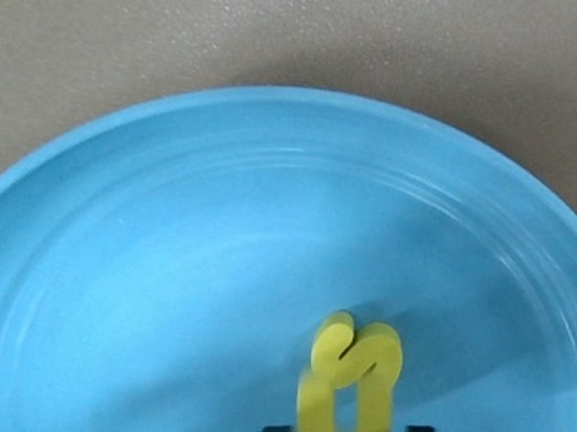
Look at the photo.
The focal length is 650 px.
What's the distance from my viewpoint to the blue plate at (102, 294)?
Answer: Around 0.177 metres
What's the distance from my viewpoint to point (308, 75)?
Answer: Around 0.166 metres
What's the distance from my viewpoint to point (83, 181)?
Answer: Around 0.162 metres
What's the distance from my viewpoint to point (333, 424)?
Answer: Around 0.168 metres
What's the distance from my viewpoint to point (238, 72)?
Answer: Around 0.168 metres
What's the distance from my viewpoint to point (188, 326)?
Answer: Around 0.178 metres
